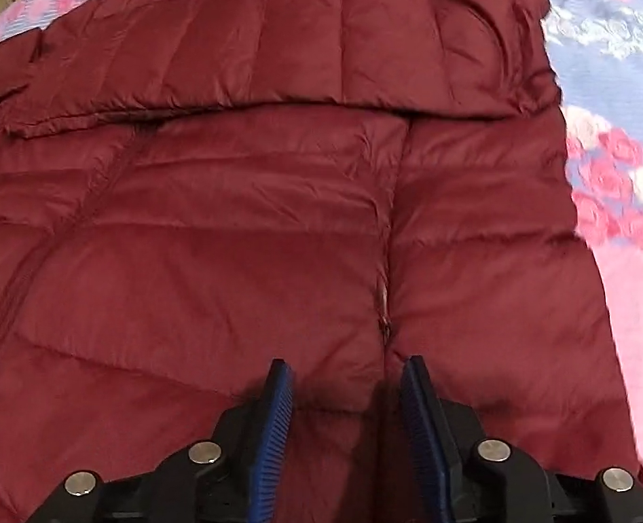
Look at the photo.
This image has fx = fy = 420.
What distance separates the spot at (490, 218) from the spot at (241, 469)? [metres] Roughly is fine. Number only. 0.15
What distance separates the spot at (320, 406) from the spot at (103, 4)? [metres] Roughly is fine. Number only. 0.49
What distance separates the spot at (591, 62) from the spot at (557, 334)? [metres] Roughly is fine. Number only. 0.25
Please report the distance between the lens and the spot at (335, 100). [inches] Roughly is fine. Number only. 9
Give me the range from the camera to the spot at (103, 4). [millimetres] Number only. 370
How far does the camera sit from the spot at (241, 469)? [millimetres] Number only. 76
